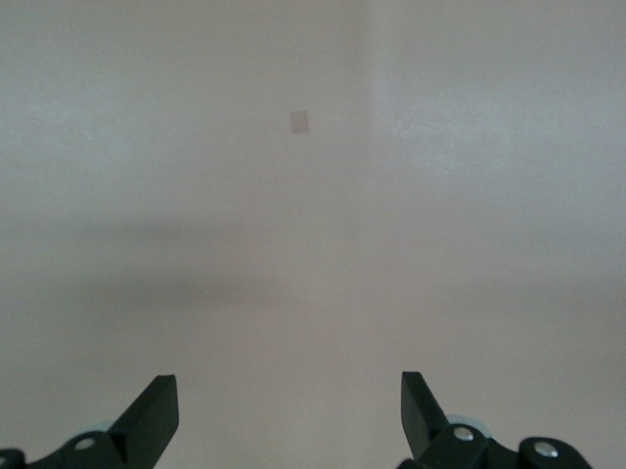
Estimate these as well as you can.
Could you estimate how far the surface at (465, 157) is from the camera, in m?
about 0.544 metres
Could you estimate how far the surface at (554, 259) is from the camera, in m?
about 0.573 metres
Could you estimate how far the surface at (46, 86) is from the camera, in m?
about 0.512 metres
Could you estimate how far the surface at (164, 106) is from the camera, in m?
about 0.521 metres
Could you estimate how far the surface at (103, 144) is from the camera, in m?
about 0.528 metres
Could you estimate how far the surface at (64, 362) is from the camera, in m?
about 0.580 metres
